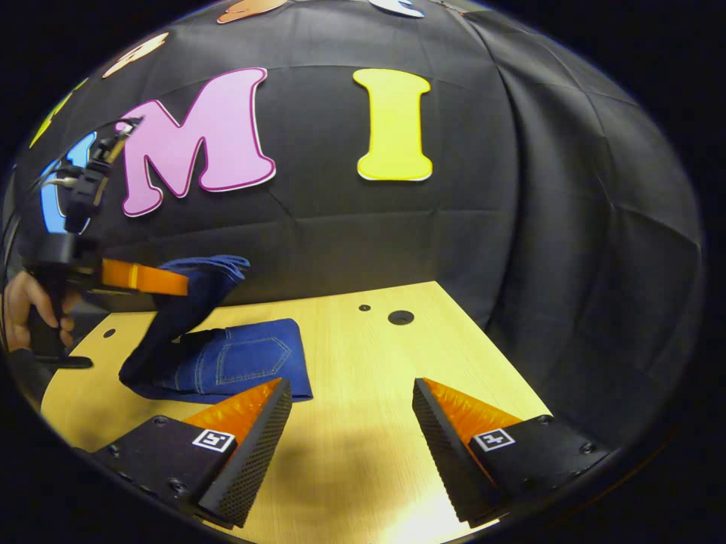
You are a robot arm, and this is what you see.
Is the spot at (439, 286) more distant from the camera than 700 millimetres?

no

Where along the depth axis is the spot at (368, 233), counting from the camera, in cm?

49.6 centimetres

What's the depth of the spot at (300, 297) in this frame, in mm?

587 millimetres

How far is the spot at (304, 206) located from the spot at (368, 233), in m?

0.145 metres

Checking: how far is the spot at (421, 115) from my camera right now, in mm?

393 millimetres

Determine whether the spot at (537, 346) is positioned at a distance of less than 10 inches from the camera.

no

